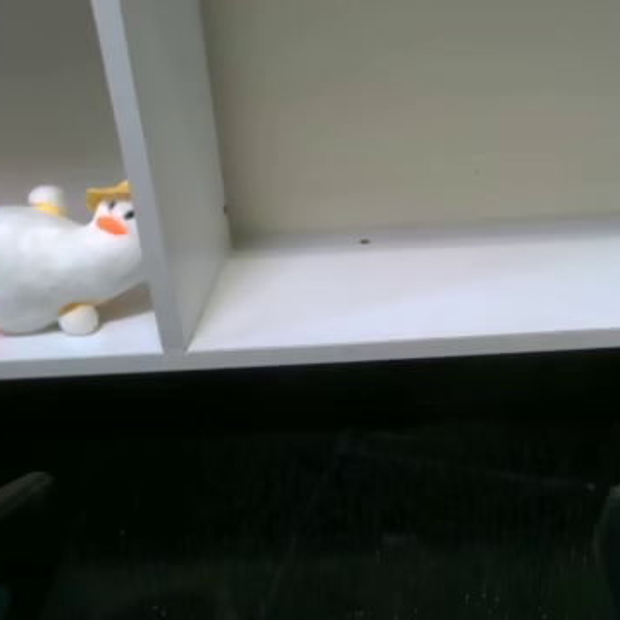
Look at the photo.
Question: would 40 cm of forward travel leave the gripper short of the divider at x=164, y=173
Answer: No

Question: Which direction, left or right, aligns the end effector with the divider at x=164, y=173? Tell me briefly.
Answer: In this image, the divider at x=164, y=173 sits on the gripper's left.

